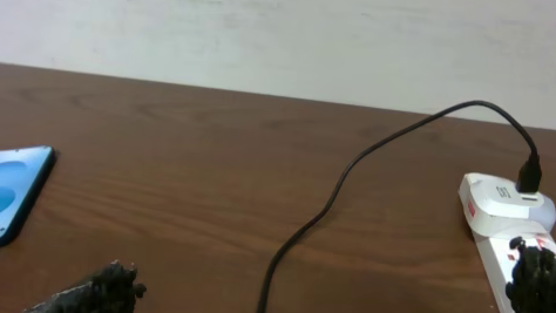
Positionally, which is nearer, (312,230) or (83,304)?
(83,304)

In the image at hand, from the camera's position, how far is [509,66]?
521 millimetres

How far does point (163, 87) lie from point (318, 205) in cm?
38.3

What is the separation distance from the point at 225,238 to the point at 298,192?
9.6 centimetres

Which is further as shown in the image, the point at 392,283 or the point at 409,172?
the point at 409,172

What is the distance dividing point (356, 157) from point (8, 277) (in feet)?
1.146

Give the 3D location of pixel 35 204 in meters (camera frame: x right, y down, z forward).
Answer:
(-0.231, 0.046, 0.385)

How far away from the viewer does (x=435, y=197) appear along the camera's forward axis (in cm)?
39.8

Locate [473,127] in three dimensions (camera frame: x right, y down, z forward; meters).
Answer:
(0.291, -0.044, 0.543)

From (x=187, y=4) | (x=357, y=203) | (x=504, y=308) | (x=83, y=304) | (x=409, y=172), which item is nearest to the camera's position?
(x=83, y=304)

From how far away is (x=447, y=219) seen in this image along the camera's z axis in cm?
36.6

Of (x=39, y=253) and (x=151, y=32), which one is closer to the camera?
(x=39, y=253)

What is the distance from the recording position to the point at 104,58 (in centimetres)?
66.7

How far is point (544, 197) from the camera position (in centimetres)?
30.1

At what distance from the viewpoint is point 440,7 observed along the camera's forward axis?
1.661ft

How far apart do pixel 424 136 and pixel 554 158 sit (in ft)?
0.558

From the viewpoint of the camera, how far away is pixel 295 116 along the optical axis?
562 mm

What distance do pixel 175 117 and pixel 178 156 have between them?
0.344ft

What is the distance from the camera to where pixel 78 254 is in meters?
0.329

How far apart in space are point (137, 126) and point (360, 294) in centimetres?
37.4

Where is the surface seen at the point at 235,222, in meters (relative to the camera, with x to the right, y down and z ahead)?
(-0.039, 0.062, 0.365)

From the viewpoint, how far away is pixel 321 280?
0.995ft

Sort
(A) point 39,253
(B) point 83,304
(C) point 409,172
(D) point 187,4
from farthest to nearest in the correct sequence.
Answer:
(D) point 187,4
(C) point 409,172
(A) point 39,253
(B) point 83,304
